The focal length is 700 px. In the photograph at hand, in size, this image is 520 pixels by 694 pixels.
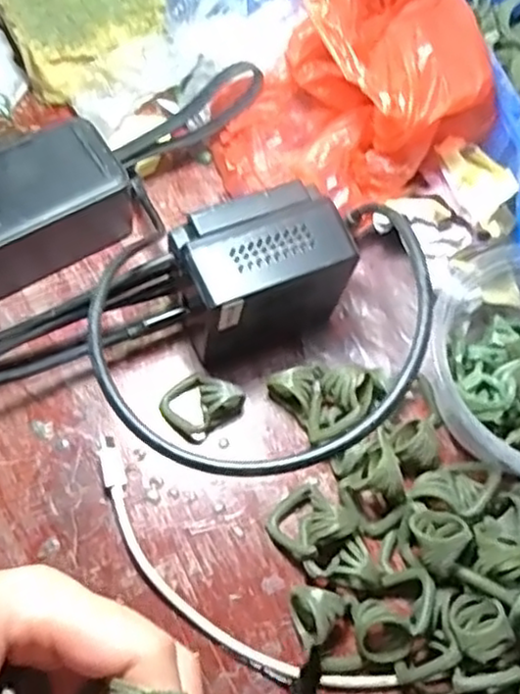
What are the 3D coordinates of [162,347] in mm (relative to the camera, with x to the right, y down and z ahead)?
(-53, -1, 369)

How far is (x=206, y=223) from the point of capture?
31.5 cm

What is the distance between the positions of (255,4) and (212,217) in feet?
0.520

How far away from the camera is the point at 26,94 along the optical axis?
427 mm

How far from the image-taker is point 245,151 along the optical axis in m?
0.401

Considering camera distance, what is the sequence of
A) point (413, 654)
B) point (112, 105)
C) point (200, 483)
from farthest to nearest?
point (112, 105) > point (200, 483) > point (413, 654)

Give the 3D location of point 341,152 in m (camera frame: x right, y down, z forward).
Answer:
(0.043, -0.107, 0.375)

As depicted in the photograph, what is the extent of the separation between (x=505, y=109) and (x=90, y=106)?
0.239 meters

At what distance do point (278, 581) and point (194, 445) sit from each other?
0.075 m

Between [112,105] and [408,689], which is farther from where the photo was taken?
[112,105]

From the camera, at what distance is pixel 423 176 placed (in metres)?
0.378

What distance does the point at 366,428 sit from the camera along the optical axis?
0.764 ft

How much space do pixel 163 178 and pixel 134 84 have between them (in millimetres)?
62

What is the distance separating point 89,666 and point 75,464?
0.149m

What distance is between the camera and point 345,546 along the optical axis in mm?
323

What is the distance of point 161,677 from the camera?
0.660ft

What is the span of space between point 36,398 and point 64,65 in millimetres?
201

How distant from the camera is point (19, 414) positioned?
34.7 cm

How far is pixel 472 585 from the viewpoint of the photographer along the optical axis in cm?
30.6

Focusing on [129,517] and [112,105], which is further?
[112,105]

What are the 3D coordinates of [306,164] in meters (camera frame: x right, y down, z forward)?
(0.024, -0.102, 0.380)

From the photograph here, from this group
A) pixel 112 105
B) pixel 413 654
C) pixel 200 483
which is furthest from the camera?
pixel 112 105

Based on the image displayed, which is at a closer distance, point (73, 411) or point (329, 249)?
point (329, 249)
